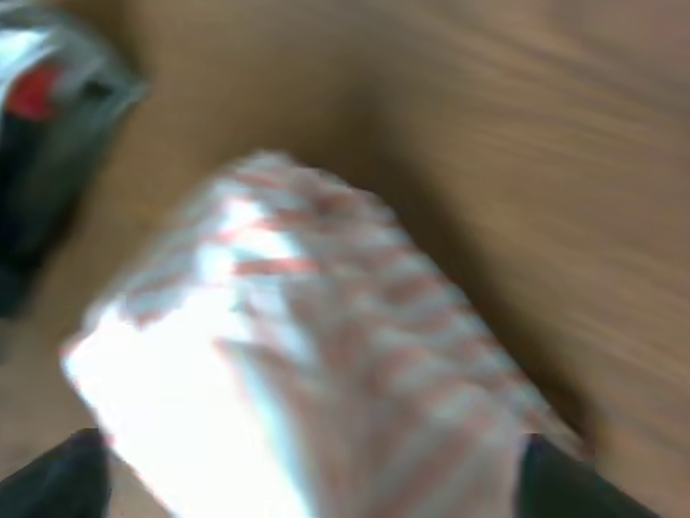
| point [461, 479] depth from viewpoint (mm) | 249 |
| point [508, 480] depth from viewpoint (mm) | 252 |
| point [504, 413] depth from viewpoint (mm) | 260 |
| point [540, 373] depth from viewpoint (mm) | 272 |
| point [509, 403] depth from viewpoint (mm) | 263 |
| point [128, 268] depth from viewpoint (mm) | 421 |
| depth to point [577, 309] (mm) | 274 |
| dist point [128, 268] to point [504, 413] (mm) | 296 |
